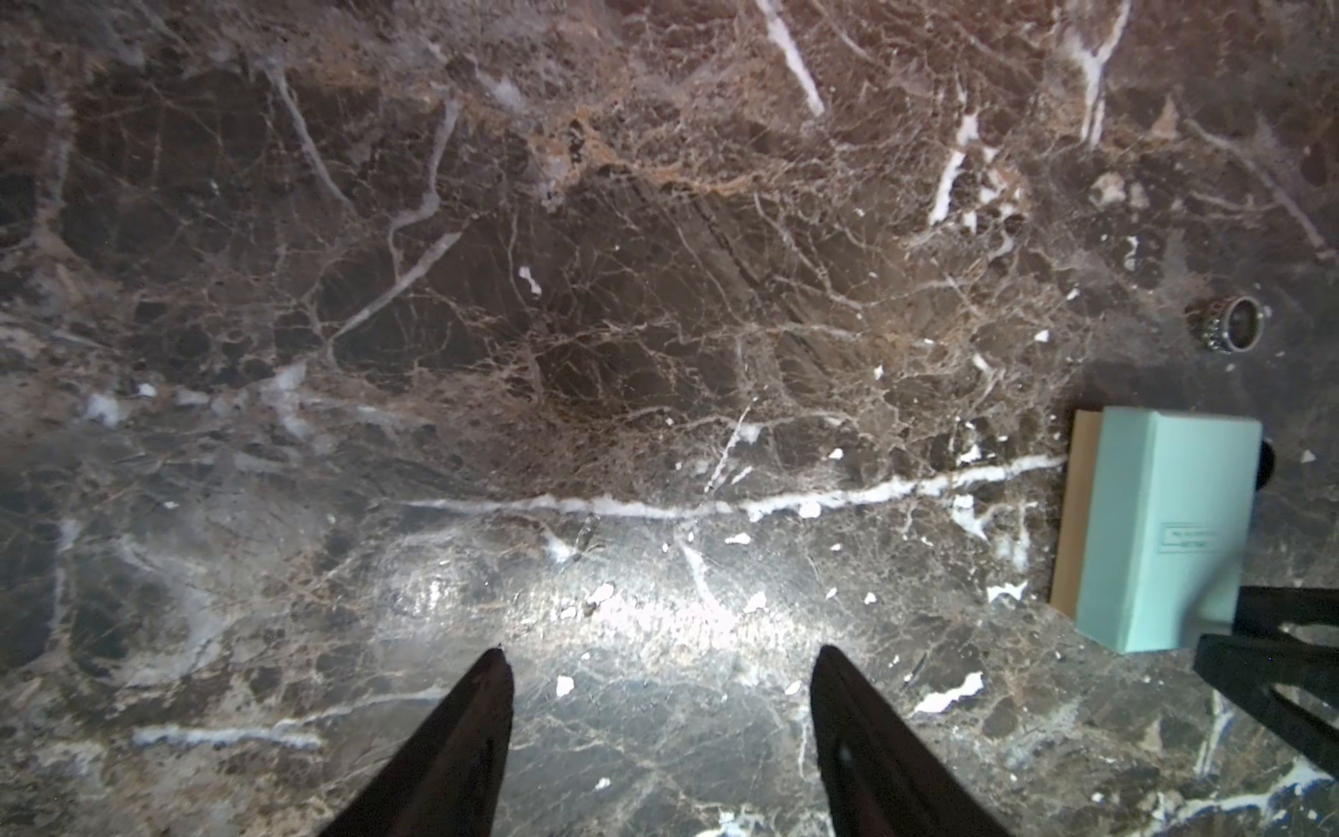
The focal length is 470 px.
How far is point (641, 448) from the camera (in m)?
0.153
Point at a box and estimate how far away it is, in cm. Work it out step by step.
Location: (1160, 486)
Endpoints: (1138, 651), (1170, 411)
Size in the image = sqrt((1170 - 1138)^2 + (651 - 411)^2) = 242 px
True size ≈ 7.8 cm
Depth = focal length * true size / size in the image = 470 * 7.8 / 242 = 15.1 cm
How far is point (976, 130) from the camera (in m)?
0.167
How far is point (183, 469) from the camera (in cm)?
12.9
